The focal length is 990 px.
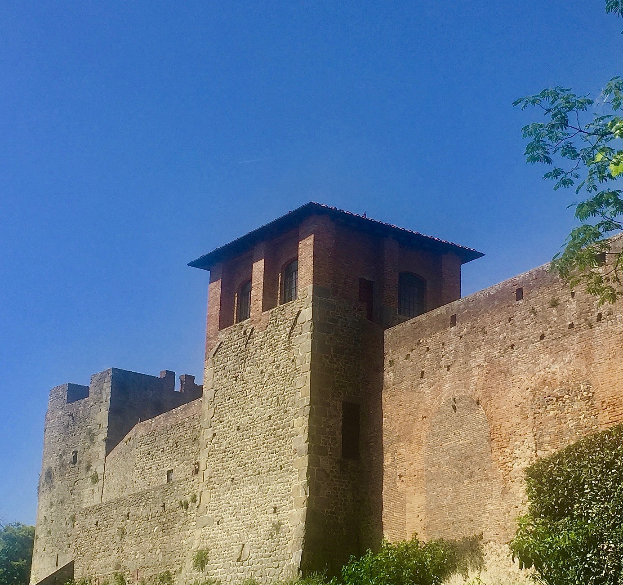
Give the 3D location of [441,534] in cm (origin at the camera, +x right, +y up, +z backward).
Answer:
(233, -430, -1802)

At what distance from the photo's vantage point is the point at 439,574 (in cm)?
1724

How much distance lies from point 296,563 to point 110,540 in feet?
30.8

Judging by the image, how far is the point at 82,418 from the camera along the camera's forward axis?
3176 cm

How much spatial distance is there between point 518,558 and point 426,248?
901cm

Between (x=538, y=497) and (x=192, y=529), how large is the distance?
1133cm

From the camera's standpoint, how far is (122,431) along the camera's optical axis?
30.7 metres

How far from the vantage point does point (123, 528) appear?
2647cm

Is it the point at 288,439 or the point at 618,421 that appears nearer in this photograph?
the point at 618,421

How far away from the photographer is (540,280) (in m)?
16.9

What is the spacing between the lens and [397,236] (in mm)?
22750

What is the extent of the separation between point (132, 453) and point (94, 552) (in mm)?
2874

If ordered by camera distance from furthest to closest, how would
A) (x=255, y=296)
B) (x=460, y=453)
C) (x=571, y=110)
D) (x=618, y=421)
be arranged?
(x=255, y=296), (x=460, y=453), (x=618, y=421), (x=571, y=110)

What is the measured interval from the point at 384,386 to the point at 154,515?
7.95 m

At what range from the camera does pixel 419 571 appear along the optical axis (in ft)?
54.0

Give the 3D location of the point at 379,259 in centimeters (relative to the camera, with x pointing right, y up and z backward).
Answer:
(155, 75, -2250)

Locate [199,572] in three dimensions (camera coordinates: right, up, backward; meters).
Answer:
(-2.43, -6.08, -22.15)

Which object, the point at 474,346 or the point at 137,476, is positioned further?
the point at 137,476

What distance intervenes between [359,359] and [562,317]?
6.07 metres

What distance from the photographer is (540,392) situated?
16.4 metres

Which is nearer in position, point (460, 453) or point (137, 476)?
point (460, 453)

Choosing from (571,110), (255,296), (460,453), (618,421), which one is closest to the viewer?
(571,110)

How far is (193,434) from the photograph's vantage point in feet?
81.3
